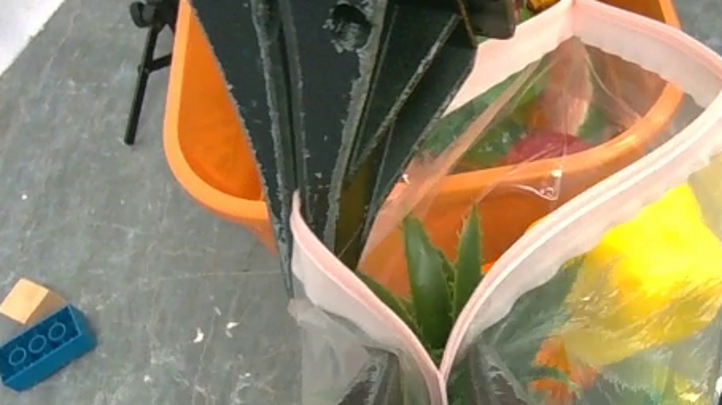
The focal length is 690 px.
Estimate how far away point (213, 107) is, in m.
0.413
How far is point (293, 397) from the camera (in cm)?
46.5
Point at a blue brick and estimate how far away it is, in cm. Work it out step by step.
Location: (53, 342)
Endpoints: (1, 376), (86, 321)
Size in pixels = √((86 - 1)² + (376 - 321)²) = 101 px
Physical size ≈ 7.1 cm
Depth = focal length · physical size / size in pixels = 690 · 7.1 / 101 = 48.5 cm
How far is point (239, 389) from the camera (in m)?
0.474
